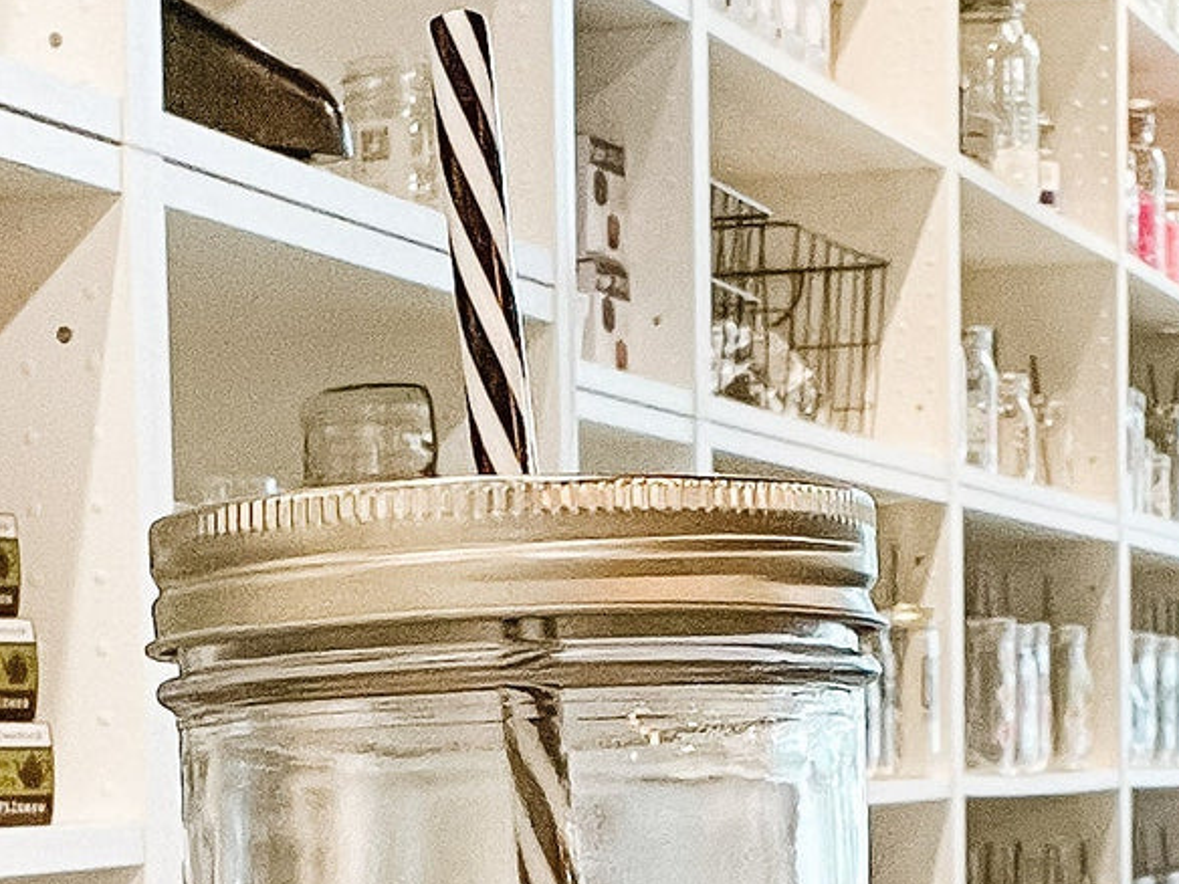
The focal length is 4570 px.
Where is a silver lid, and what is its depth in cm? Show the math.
Pixel: (511, 551)
Edge pixels: (158, 568), (875, 543)
Apparent size = sqrt((875 - 158)^2 + (568 - 543)^2) = 717 px
Real size ≈ 8.3 cm
Depth = focal length * real size / apparent size = 4570 * 8.3 / 717 = 52.9 cm
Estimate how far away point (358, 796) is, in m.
0.58
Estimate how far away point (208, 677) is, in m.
0.56
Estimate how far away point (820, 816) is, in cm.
59.0
